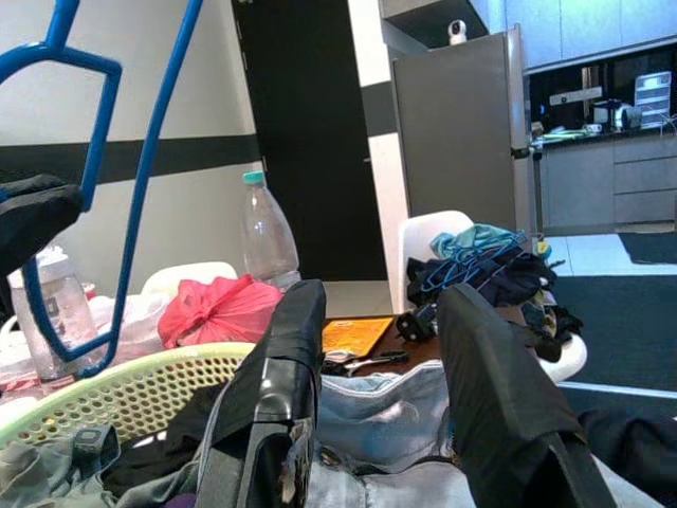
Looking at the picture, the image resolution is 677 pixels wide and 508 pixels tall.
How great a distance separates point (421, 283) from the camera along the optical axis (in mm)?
1115

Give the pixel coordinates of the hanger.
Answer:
(146, 159)

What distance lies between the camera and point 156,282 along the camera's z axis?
3.146 ft

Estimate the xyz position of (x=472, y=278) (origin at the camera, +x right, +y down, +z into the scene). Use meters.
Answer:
(0.332, 0.074, 1.053)

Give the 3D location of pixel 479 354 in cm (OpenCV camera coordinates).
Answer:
(2.5, 1.8, 7.5)

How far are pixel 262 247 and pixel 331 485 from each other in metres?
0.38

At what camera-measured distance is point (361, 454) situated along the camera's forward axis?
281mm

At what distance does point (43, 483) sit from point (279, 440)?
414 millimetres

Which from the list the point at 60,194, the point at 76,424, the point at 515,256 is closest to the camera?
the point at 60,194

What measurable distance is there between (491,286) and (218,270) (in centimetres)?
63.9

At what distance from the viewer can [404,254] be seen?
121.8 centimetres

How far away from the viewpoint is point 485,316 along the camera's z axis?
3.26 inches

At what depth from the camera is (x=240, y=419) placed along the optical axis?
63 millimetres

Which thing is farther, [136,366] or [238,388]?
[136,366]

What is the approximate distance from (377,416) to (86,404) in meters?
0.32

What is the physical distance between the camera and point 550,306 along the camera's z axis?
103.9 centimetres

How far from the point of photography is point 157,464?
358 millimetres

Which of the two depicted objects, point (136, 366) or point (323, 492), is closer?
point (323, 492)
